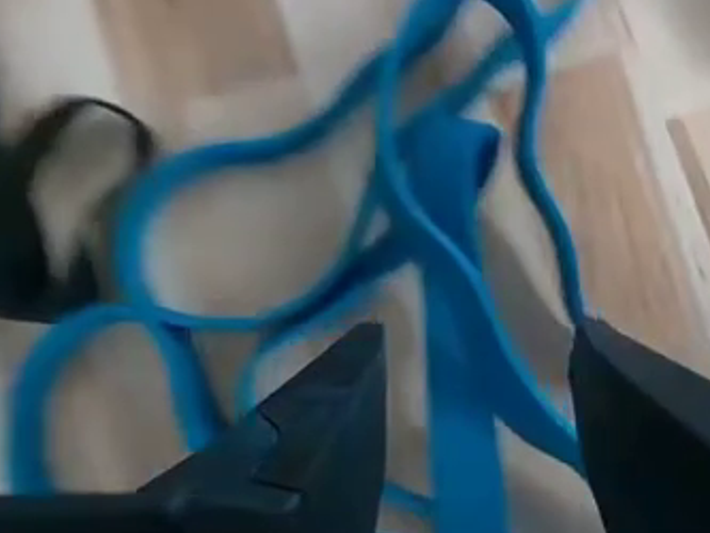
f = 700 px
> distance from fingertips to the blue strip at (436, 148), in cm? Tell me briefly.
5.7cm from the fingertips.
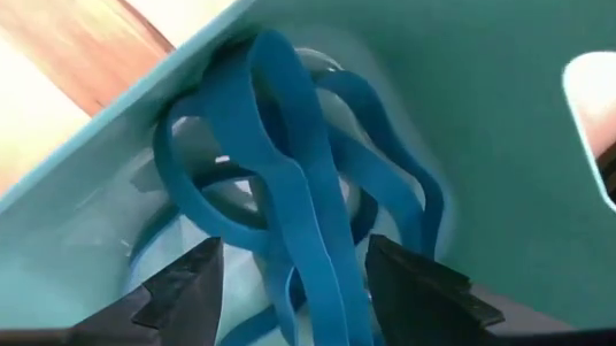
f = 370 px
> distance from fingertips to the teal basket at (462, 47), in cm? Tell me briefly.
8.4cm from the fingertips.
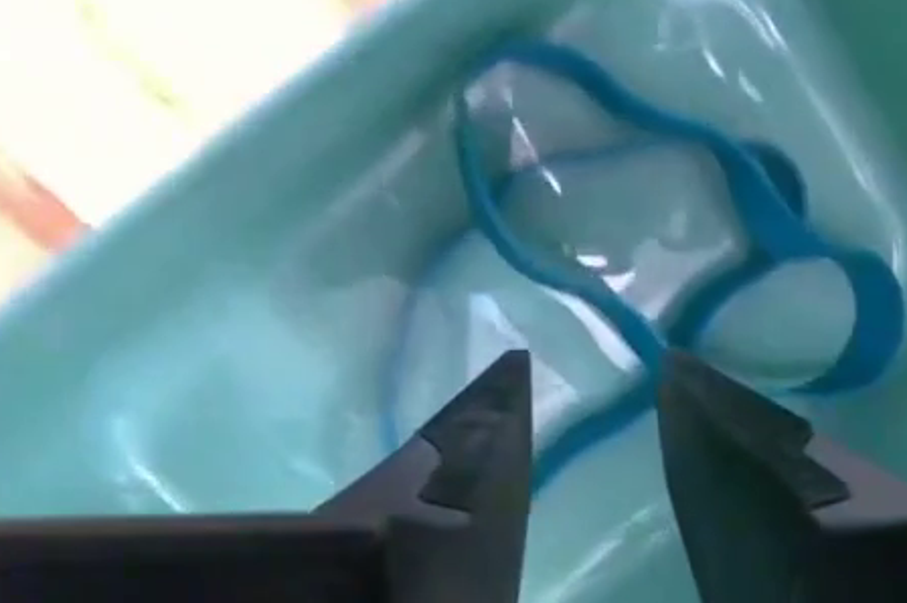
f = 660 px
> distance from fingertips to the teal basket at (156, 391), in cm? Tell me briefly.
14.1cm from the fingertips.
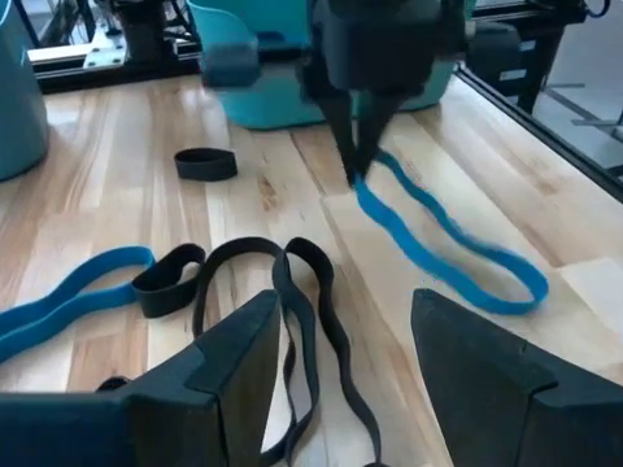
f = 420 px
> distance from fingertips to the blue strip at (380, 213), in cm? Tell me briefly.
21.6cm from the fingertips.
